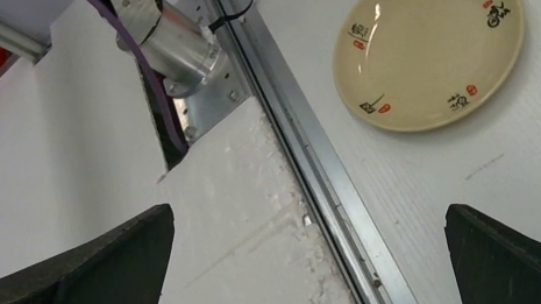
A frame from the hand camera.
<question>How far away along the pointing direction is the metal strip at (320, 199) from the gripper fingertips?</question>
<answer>For the fingertips to be even with the metal strip at (320, 199), the arm must advance 13.1 centimetres.</answer>
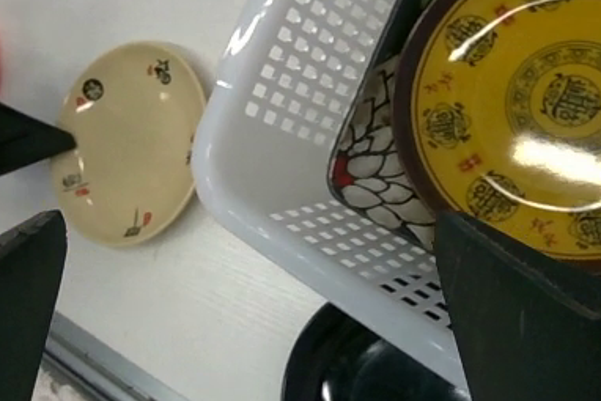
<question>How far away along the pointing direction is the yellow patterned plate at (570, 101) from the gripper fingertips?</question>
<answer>For the fingertips to be even with the yellow patterned plate at (570, 101), the arm must advance 10.4 centimetres.</answer>
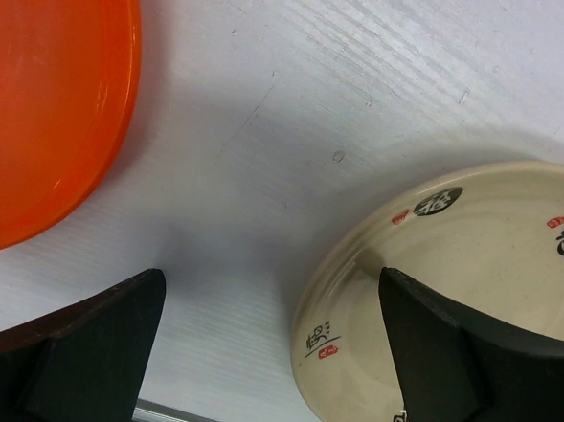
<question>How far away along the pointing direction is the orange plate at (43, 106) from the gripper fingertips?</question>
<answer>For the fingertips to be even with the orange plate at (43, 106), the arm must advance 1.8 centimetres.</answer>
